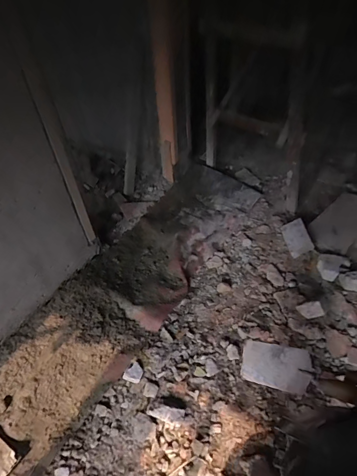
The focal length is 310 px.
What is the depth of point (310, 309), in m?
1.549
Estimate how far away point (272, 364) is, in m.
0.676
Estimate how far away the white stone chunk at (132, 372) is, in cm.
137.6
